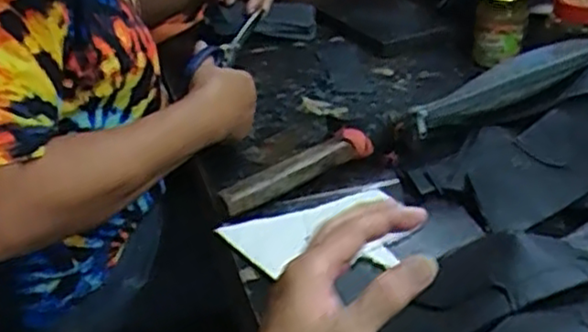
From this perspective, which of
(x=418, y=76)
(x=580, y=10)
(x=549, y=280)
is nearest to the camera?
(x=549, y=280)

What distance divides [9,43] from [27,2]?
37mm

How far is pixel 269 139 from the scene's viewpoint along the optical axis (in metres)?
0.79

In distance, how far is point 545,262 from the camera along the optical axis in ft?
1.42

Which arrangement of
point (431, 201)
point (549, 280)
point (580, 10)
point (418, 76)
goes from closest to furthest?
point (549, 280)
point (431, 201)
point (580, 10)
point (418, 76)

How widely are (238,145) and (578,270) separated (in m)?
0.40

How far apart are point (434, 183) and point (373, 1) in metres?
0.53

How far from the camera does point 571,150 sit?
0.60m

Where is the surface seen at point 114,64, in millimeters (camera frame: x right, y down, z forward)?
(-173, -98, 685)

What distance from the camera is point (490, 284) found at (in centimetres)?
43.7

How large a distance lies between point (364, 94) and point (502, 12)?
0.18 meters

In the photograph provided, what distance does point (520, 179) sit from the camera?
0.62 meters

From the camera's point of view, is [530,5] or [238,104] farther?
[530,5]

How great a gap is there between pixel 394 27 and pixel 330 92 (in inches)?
9.69

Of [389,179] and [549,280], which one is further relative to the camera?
[389,179]

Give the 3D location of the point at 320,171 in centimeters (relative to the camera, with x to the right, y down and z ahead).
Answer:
(2.6, 0.5, 68.9)

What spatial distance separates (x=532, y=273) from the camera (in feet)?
1.41

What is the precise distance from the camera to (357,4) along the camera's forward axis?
1108 mm

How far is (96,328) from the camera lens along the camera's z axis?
80.5 cm

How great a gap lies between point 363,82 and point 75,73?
354 mm

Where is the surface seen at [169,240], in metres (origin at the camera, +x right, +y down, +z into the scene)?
(-0.137, 0.082, 0.775)

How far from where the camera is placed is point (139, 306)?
794mm

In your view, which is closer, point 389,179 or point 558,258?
point 558,258
